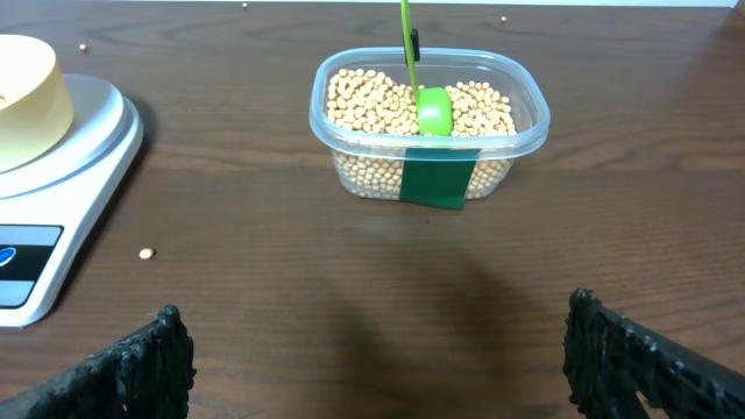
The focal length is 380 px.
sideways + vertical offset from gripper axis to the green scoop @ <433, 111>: right by 4.6 centimeters; up by 2.0 centimeters
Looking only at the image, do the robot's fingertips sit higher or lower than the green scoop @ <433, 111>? lower
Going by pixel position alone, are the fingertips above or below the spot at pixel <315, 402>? above
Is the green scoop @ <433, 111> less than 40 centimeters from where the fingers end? yes
